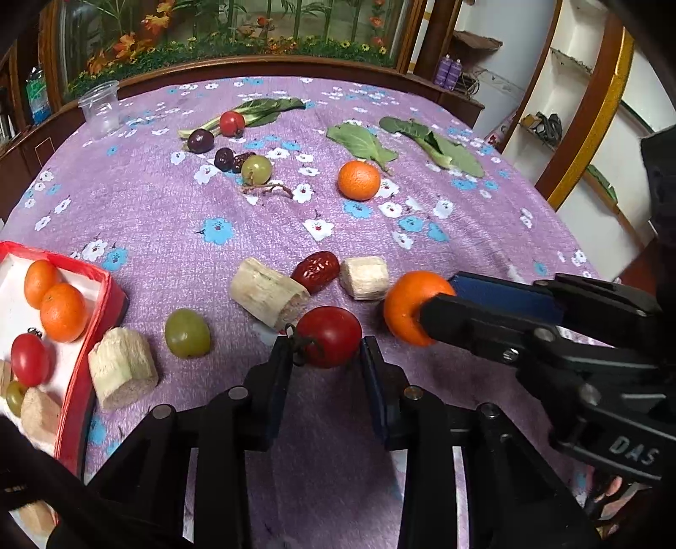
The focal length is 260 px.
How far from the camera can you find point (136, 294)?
0.440 ft

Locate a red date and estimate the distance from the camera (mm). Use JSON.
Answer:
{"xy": [317, 270], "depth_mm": 143}

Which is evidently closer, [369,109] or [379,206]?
[379,206]

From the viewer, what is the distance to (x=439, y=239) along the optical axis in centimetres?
20.0

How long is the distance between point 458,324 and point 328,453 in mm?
84

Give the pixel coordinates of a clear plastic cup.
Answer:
(101, 107)

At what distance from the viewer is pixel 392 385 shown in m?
0.083

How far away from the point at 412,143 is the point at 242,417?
0.381 meters

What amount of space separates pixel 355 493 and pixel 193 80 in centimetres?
131.1

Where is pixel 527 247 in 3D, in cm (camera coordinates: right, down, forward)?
(23.8, -3.5, 23.6)

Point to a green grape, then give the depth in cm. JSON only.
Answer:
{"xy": [256, 169], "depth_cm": 19.4}

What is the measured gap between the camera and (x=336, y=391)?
4.83 inches

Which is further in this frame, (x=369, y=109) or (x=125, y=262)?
(x=369, y=109)

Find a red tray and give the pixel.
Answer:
(99, 329)

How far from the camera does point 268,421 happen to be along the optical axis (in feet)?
0.228

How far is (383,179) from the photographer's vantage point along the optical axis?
0.748 ft

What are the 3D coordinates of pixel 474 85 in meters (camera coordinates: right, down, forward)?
(0.948, -1.214, 1.111)

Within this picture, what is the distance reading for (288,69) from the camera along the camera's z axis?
2.971 feet

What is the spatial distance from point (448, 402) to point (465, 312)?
3.09 inches

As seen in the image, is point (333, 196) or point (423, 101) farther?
point (423, 101)

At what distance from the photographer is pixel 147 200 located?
0.181m

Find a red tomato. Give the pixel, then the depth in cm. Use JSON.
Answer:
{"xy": [331, 335], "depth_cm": 10.7}

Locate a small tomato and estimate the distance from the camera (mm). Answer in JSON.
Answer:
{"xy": [231, 122], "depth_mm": 245}
